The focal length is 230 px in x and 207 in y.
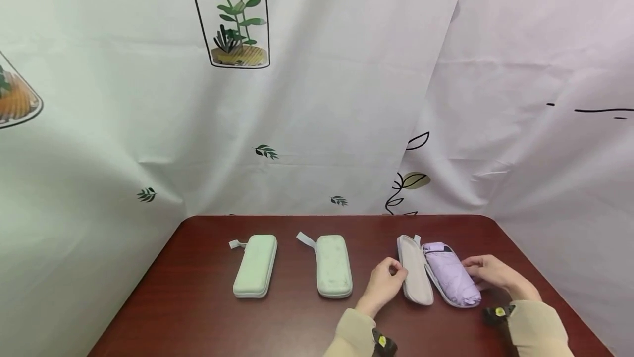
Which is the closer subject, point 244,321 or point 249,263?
point 244,321

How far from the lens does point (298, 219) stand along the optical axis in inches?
29.83

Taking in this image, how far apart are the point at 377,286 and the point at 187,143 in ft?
1.796

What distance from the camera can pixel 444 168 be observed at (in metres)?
0.641

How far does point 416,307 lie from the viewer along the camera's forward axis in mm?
502

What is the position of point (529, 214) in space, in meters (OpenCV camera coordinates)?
(0.543, 0.103, 0.597)

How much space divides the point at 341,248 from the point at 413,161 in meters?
0.325

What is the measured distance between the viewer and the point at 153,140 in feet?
1.687

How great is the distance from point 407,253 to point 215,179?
0.560m

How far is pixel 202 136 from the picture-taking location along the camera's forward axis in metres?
0.528

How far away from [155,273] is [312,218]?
1.462 feet

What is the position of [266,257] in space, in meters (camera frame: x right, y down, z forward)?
(-0.137, 0.213, 0.559)

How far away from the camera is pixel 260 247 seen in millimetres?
576

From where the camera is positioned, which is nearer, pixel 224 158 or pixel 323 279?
pixel 323 279

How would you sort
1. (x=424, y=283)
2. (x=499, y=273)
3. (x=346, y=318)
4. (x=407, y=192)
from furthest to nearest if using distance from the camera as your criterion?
(x=407, y=192) > (x=424, y=283) > (x=499, y=273) > (x=346, y=318)

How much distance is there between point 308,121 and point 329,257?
1.207 feet

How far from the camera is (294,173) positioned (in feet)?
2.074

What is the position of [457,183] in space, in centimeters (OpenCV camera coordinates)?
(39.8, 1.4, 66.8)

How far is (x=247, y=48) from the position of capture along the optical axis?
42.4 cm

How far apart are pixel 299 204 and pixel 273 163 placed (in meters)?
0.185

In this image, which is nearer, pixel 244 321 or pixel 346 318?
pixel 346 318

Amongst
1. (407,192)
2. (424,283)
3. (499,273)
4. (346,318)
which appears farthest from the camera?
(407,192)

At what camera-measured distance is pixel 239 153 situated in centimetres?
57.5
